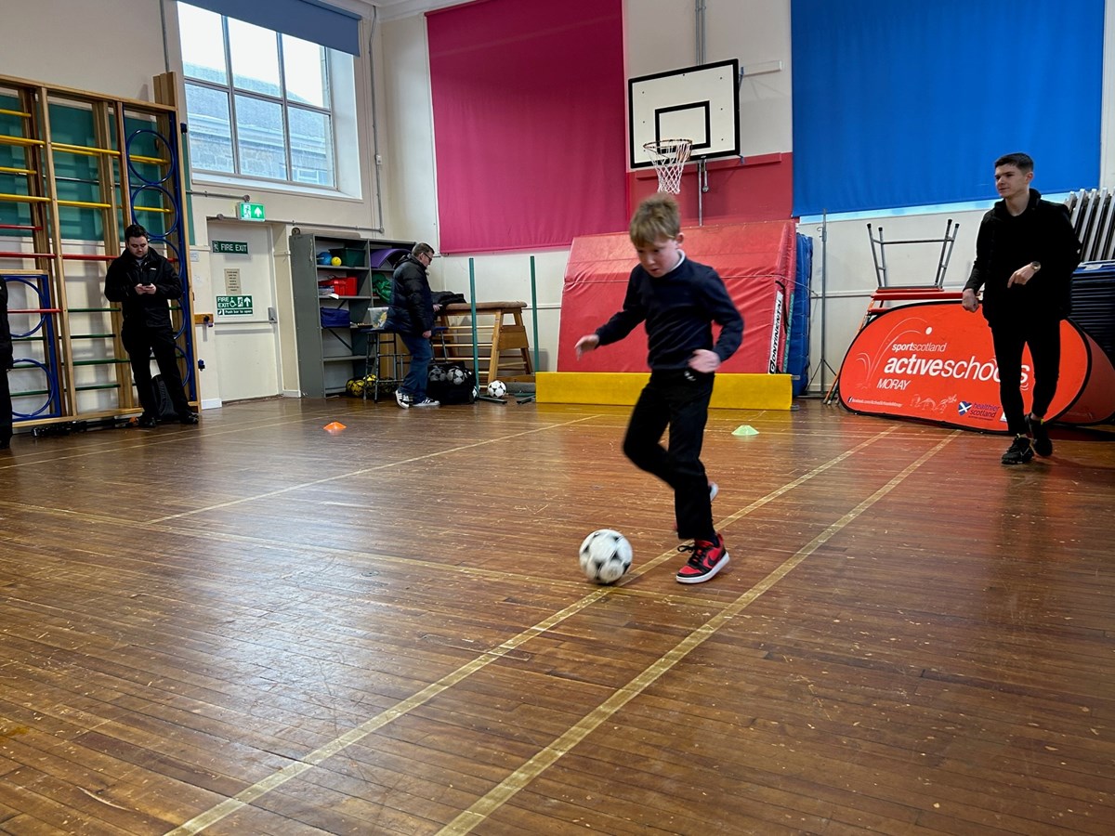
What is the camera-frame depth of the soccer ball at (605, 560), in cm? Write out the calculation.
Opposite edges: (605, 528), (605, 585)
Physical span across the line of sight ≈ 21.9 cm
Span in the image = 585 - 528 = 57 px
Focal length ≈ 890 px
Depth = focal length · physical span / span in the image = 890 · 21.9 / 57 = 341.9 cm
